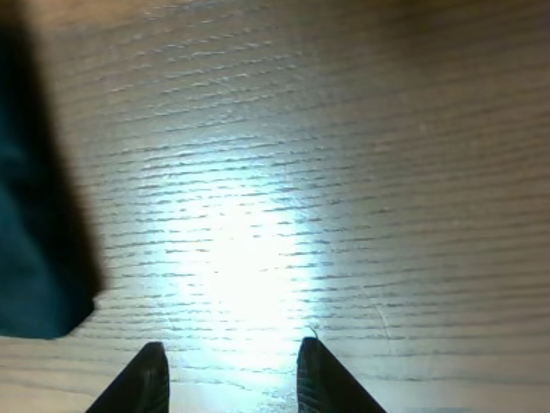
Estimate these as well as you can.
- How far away from the viewer does the surface at (143, 374) sit (mm)? Number only.
= 74
- As seen in the photo, which lies farther from the camera: the surface at (98, 72) or the surface at (221, 396)?
= surface at (221, 396)
- What distance separates the surface at (340, 224) from the camera (mm)? Number only.
= 178
- Range to the surface at (116, 198) (mm)? Number only.
= 185
- I'd like to know the distance between the surface at (221, 396) and the surface at (116, 198). Report lengths in mm. Number only.
= 114
